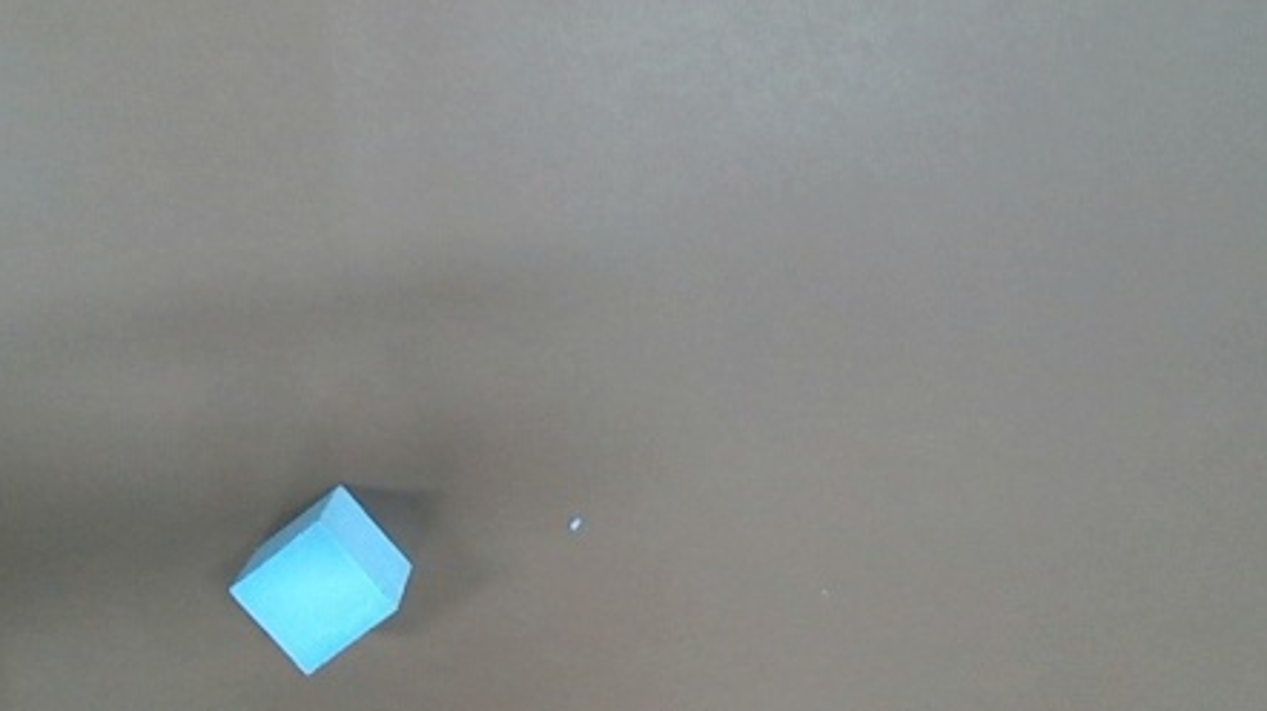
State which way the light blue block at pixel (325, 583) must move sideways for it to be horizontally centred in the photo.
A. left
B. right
B. right
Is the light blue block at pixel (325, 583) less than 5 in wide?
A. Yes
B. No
A. Yes
